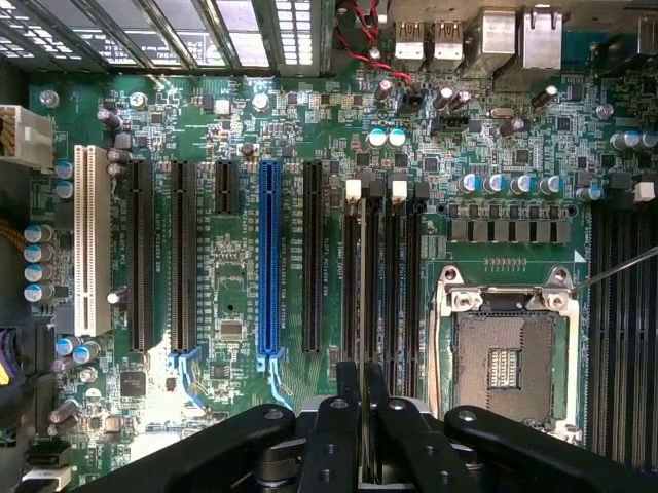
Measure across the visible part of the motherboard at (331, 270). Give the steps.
Physical span ~ 26.3 cm
Endpoints: (50, 279), (587, 263)
Apparent span = sqrt((587 - 50)**2 + (279 - 263)**2) = 537 px
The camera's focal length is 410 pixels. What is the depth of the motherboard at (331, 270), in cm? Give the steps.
Depth = focal length * physical span / apparent span = 410 * 26.3 / 537 = 20.1 cm
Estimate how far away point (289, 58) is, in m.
0.175
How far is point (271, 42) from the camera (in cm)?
16.3
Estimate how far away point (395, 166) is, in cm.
19.8
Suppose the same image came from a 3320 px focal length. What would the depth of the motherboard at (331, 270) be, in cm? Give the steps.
Depth = focal length * physical span / apparent span = 3320 * 26.3 / 537 = 162.6 cm
